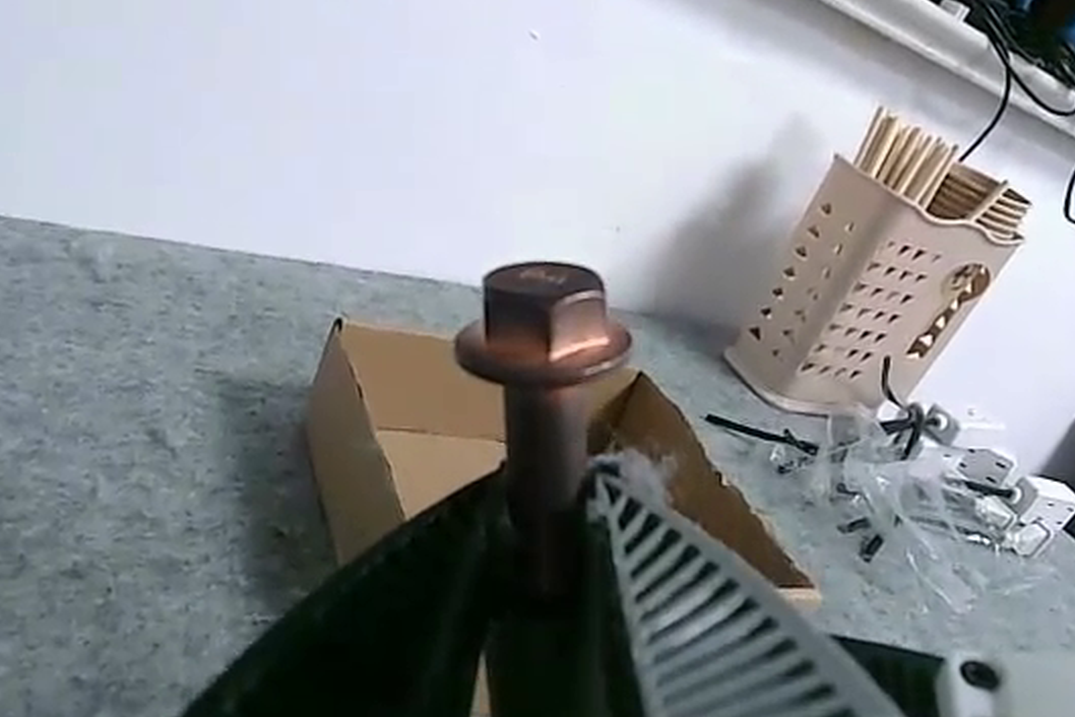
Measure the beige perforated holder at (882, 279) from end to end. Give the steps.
Real size ~ 15.2 cm
Edges: (810, 409), (922, 210)
Apparent size = sqrt((922 - 810)**2 + (409 - 210)**2) = 228 px
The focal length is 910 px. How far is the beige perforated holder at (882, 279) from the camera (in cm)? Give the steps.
Distance from the camera = focal length * real size / apparent size = 910 * 15.2 / 228 = 60.7 cm
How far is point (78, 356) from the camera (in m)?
0.349
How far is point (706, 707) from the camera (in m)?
0.085
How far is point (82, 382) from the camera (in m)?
0.337
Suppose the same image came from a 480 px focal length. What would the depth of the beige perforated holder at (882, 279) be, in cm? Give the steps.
Distance from the camera = focal length * real size / apparent size = 480 * 15.2 / 228 = 32.0 cm
